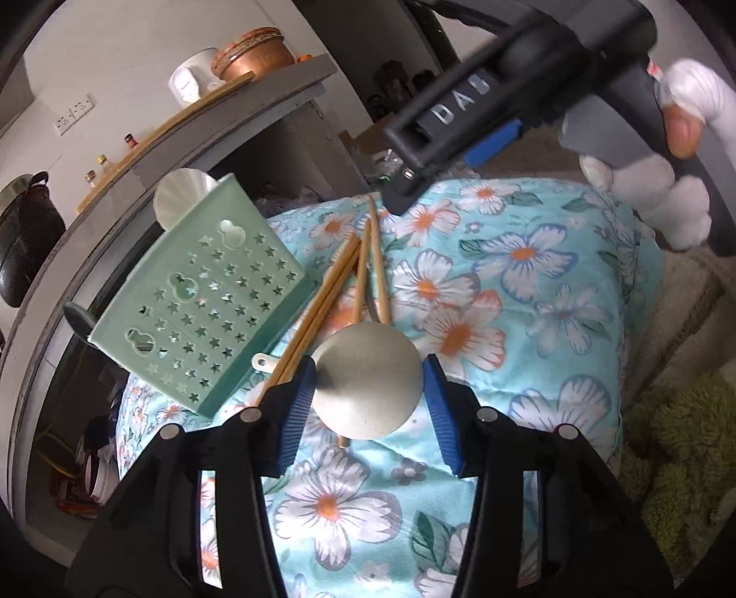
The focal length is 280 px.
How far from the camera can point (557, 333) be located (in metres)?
0.126

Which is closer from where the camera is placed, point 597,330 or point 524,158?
point 597,330

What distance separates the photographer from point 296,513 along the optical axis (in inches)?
4.90

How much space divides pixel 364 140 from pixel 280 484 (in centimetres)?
118.9

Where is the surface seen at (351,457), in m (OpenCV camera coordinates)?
(-0.011, 0.096, 0.145)

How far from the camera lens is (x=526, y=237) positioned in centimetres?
18.8

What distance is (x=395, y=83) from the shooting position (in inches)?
142.49

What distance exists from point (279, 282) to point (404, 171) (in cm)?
17.5

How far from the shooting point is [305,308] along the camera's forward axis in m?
0.271

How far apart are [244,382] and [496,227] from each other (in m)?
0.266

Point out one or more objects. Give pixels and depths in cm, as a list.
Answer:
- pale ladle (368, 380): 11.9 cm
- floral quilt (529, 295): 15.5 cm
- mint-green utensil holder (203, 299): 20.7 cm
- white spoon (182, 203): 21.9 cm

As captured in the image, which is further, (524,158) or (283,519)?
(524,158)

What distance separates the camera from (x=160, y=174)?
0.372m

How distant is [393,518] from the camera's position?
105mm

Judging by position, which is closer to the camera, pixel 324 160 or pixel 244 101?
pixel 244 101

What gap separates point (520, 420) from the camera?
11.0cm

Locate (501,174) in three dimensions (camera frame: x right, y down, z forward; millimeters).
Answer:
(668, -597, 1232)

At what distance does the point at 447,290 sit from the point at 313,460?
148 millimetres
